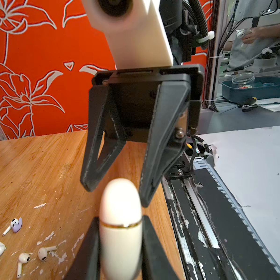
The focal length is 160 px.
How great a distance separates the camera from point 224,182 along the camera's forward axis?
383 millimetres

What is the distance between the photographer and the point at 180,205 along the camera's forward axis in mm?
339

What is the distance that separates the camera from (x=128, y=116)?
0.16 metres

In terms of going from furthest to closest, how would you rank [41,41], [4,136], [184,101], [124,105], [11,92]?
1. [4,136]
2. [11,92]
3. [41,41]
4. [124,105]
5. [184,101]

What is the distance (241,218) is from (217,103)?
57.6 centimetres

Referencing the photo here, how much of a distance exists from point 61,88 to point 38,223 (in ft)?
1.74

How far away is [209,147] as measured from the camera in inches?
19.28

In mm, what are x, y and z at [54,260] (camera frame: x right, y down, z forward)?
(-147, 193, 257)

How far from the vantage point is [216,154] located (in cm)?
46.3

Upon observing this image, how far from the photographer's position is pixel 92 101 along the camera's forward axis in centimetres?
12.7

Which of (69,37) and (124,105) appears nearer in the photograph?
(124,105)

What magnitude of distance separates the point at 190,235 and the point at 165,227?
4.1cm

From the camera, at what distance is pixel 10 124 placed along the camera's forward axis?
70.4 centimetres

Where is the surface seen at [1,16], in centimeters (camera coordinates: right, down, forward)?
(-52.1, -43.4, 51.1)

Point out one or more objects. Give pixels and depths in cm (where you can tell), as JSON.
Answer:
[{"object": "charging case", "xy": [119, 208], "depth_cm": 7.5}, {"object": "clear jar", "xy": [242, 81]}, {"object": "blue bin", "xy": [255, 91], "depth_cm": 73.3}]

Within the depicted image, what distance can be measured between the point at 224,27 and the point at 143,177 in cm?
71.8

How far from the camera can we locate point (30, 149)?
22.54 inches

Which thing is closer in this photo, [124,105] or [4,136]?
[124,105]
